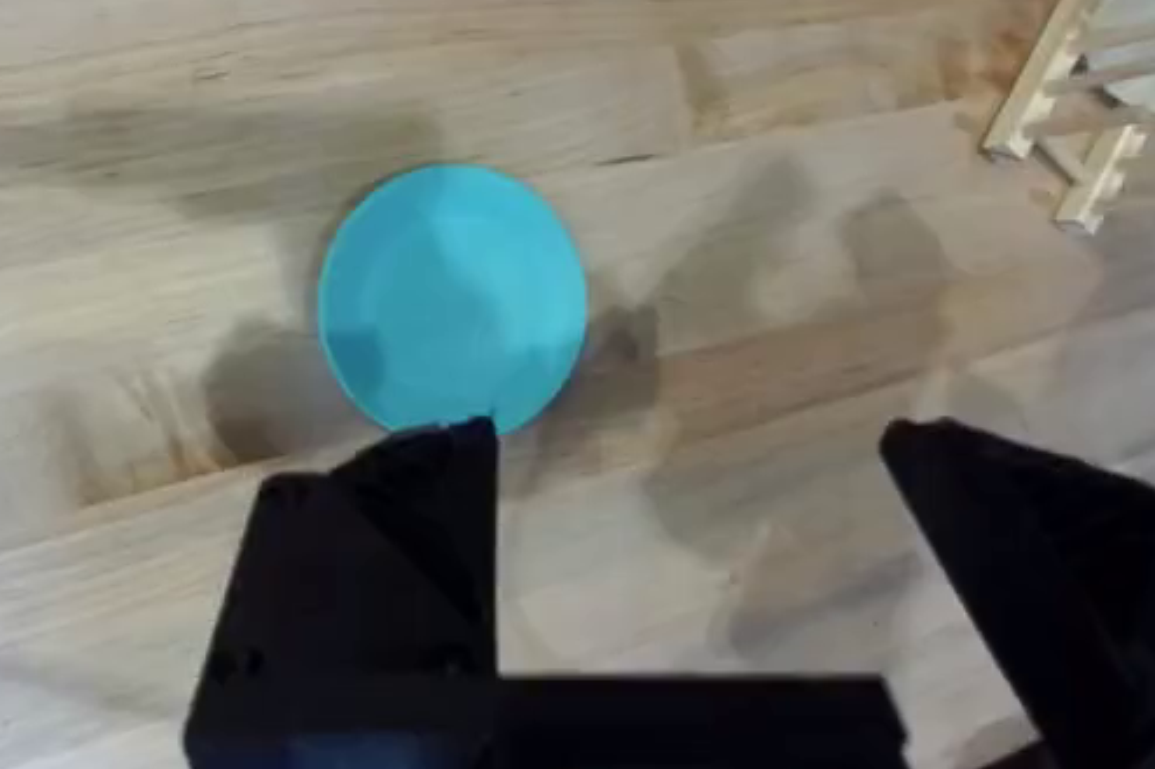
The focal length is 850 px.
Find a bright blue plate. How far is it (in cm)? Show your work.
Location: (454, 300)
Opposite edges: (316, 299), (588, 299)
Size in the image = 588 - 316 = 272 px
Actual size ≈ 11.5 cm
Distance = focal length · actual size / size in the image = 850 · 11.5 / 272 = 35.9 cm
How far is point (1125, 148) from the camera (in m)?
0.455
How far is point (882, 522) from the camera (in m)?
0.449
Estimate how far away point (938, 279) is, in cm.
44.2
